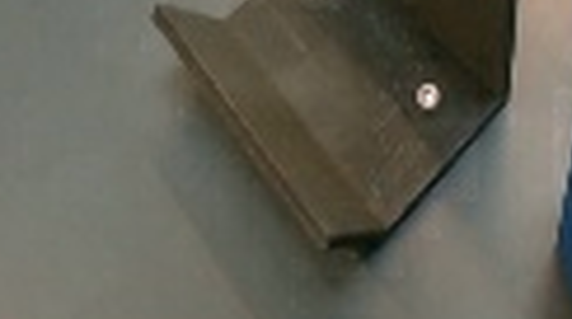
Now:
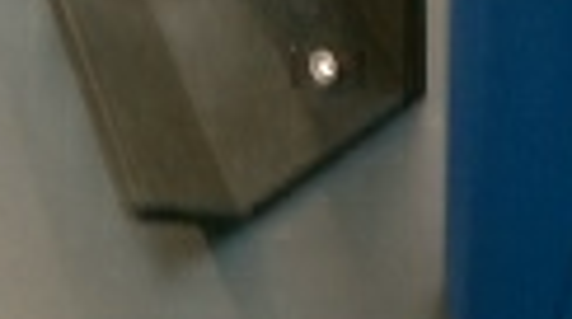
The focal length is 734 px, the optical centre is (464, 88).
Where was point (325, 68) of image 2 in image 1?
[431, 97]
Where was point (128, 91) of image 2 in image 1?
[286, 149]
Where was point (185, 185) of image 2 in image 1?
[348, 214]
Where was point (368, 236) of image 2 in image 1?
[489, 223]
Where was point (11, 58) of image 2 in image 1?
[156, 145]
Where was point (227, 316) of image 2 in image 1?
[392, 311]
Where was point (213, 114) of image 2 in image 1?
[345, 154]
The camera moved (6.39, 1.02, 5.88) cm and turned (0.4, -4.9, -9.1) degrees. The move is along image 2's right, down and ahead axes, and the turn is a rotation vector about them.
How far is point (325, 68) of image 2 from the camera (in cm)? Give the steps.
Match in image 1: (431, 97)
Lens distortion: small
Without the rotation = (431, 97) rotated by (-0.4, 4.9, 9.1) degrees = (492, 102)
Disparity in x = 492 - 325 = 167 px
Pixels from centre = 492 - 464 = 28 px
Depth = (focal length * move right - pixels from centre * move ahead) / disparity = (734 * 6.39 - 28 * 5.88) / 167 = (4690.26 - 164.64) / 167 = 4525.62 / 167 = 27.1 cm
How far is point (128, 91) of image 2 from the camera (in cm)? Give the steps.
Match in image 1: (286, 149)
Lens distortion: small, but non-square pixels can throw off triangulation
Depth by eye ~ 24.5 cm
